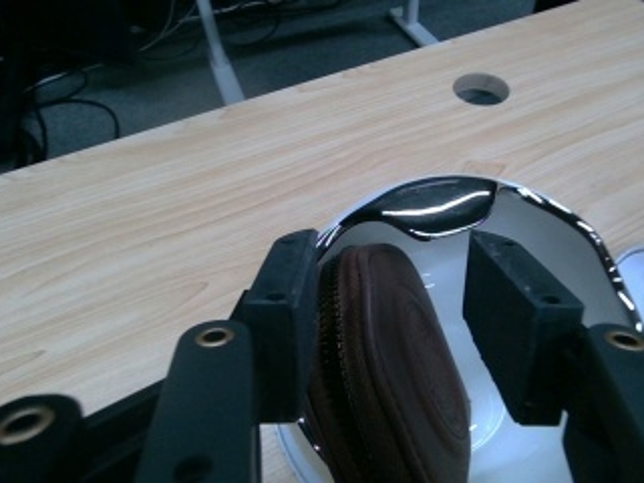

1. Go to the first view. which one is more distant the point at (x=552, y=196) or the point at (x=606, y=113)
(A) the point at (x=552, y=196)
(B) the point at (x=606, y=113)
(B)
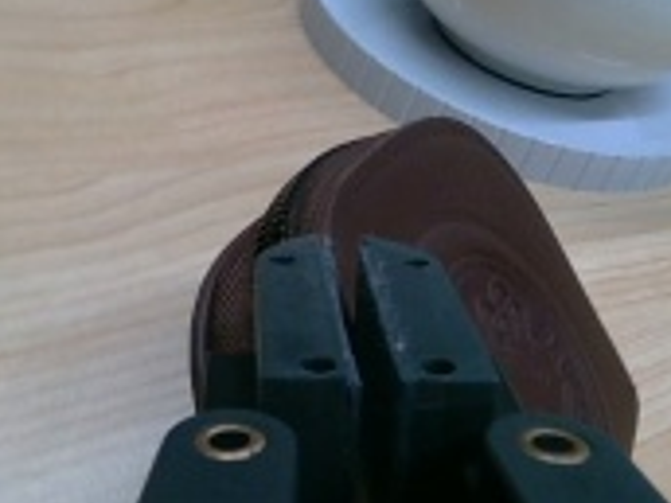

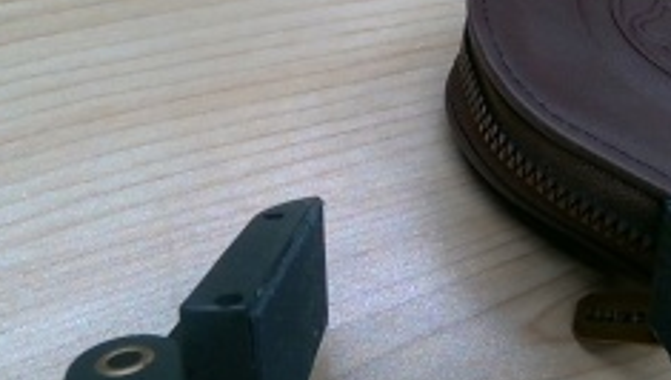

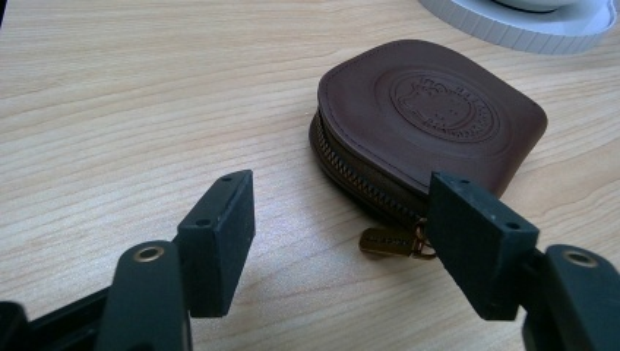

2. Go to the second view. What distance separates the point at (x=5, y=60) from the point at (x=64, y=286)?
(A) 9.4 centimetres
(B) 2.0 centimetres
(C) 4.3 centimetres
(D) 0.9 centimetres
(A)
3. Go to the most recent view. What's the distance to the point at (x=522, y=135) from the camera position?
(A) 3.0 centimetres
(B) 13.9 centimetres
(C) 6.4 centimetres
(B)
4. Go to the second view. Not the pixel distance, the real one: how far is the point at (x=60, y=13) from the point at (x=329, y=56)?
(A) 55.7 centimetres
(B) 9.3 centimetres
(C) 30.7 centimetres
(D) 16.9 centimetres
(B)
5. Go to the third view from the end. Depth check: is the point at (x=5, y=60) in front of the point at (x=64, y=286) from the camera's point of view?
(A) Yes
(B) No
(B)
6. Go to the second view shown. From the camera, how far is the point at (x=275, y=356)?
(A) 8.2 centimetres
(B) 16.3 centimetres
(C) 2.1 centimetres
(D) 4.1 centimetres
(A)
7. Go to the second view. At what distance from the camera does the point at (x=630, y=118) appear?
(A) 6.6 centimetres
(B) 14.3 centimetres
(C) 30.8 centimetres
(C)
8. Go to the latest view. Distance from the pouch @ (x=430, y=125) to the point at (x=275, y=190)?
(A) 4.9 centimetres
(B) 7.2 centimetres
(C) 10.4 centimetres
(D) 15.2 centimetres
(B)
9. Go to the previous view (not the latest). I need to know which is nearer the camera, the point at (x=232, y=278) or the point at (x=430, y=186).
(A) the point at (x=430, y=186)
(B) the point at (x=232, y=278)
(B)
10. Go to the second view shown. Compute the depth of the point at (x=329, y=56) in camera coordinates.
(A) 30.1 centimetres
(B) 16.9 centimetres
(A)
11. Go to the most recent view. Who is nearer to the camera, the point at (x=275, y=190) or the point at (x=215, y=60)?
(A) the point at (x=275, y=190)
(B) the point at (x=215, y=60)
(A)
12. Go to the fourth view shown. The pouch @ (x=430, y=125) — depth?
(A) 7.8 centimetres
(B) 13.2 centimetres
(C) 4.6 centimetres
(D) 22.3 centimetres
(B)
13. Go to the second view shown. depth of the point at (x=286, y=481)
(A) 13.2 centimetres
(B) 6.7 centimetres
(B)
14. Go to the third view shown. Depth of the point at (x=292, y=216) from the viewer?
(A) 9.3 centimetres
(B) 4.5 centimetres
(A)
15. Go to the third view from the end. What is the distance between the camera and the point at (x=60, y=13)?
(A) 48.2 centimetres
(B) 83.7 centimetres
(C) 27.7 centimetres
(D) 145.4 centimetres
(C)
